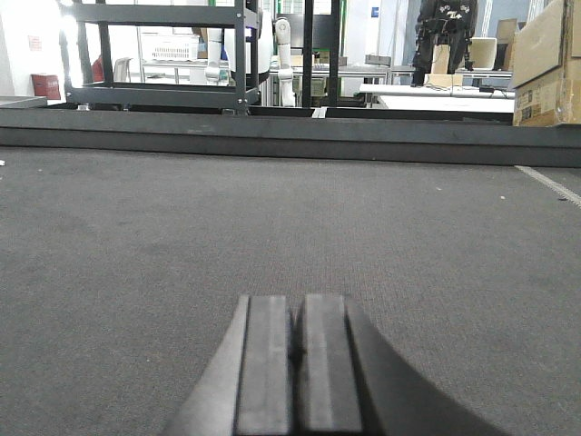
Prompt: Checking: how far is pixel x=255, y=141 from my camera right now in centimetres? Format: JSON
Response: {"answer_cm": 92.2}

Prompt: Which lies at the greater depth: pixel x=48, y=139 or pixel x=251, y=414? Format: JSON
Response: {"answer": "pixel x=48, y=139"}

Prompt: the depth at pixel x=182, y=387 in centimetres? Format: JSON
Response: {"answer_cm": 30.8}

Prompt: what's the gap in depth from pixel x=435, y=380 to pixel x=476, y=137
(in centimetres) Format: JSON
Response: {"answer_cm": 54.5}

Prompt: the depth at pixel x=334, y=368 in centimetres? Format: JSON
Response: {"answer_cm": 8.4}

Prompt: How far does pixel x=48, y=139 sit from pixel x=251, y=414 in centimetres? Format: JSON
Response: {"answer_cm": 104.2}

